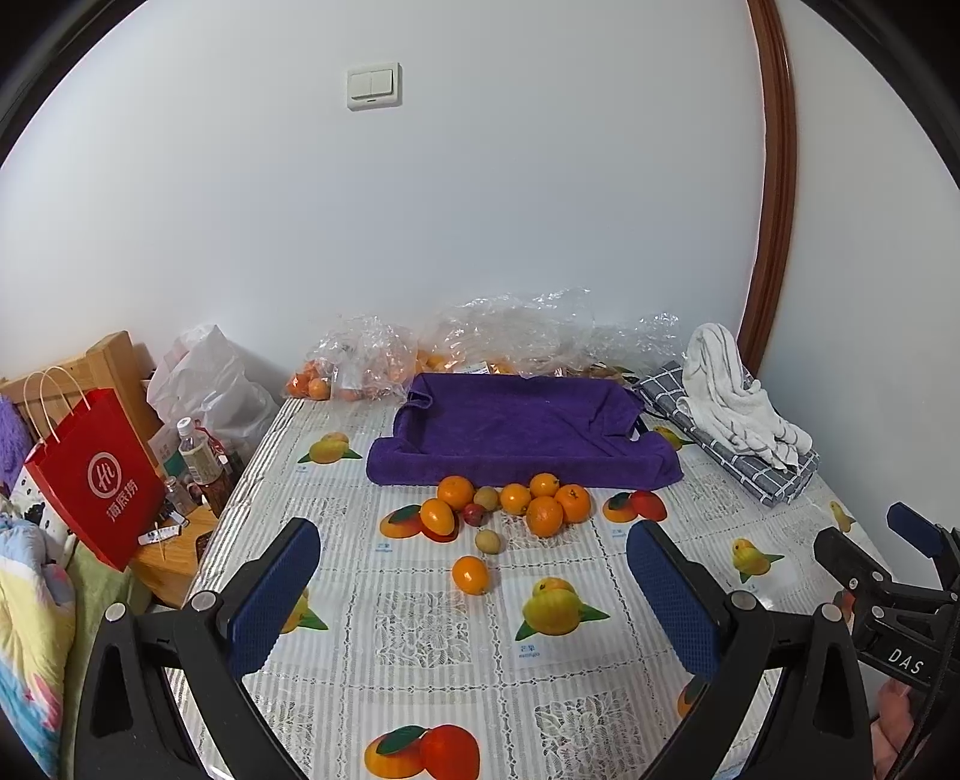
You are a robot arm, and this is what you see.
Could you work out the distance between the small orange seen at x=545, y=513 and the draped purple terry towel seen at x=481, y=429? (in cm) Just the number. 18.8
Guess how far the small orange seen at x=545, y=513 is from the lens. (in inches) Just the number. 13.8
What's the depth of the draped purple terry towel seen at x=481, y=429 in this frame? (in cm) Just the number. 51.2
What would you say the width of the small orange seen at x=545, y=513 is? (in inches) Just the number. 1.5
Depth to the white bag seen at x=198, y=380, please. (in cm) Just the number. 49.3
